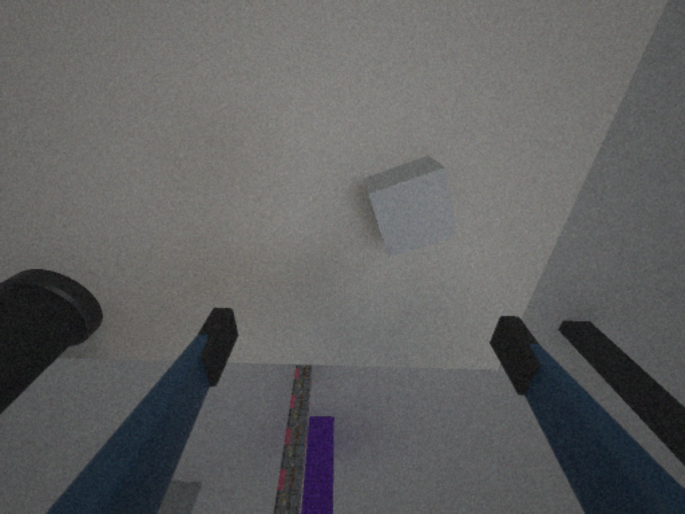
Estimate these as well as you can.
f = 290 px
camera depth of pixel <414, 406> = 193 cm.
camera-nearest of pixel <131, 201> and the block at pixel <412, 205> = The block at pixel <412, 205>.
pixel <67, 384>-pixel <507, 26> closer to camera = Pixel <507, 26>.
